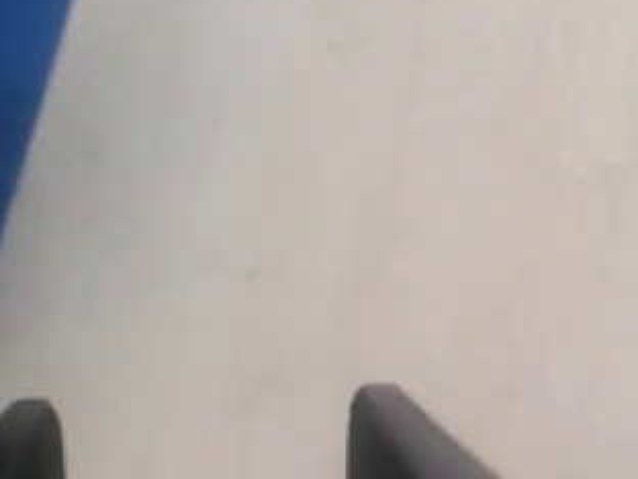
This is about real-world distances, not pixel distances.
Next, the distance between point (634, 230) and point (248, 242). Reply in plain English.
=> Looks like 8.7 cm.
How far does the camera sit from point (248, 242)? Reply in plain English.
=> That's 25.0 cm.
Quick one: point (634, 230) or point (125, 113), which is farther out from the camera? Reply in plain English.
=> It's point (125, 113).
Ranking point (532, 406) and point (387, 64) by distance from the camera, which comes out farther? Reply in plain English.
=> Point (387, 64) is farther.
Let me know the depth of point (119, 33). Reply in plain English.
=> Approximately 27.9 cm.
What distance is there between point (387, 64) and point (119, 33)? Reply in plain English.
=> Close to 7.7 cm.
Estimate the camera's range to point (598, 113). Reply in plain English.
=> 24.2 cm or so.
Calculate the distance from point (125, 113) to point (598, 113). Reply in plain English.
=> Somewhere around 11.9 cm.
